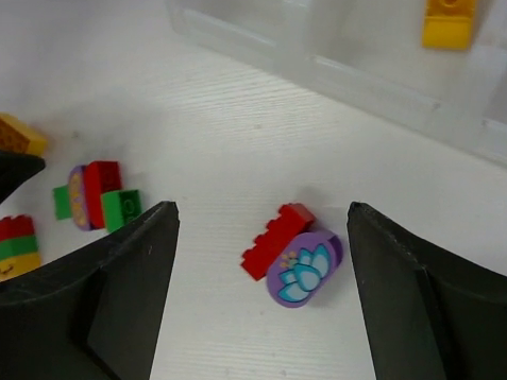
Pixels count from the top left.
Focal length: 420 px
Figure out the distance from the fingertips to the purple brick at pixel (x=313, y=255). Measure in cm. 17.2 centimetres
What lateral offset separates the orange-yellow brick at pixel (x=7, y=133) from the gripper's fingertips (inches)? 10.2 inches to the left
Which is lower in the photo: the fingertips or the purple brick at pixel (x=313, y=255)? the purple brick at pixel (x=313, y=255)
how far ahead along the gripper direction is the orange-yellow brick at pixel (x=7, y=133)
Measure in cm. 20.9 centimetres
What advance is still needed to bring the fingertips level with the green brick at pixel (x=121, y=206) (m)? 0.128 metres
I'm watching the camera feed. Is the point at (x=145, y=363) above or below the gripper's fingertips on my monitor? below
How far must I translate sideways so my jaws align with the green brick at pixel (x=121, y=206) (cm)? 12.7 centimetres to the left
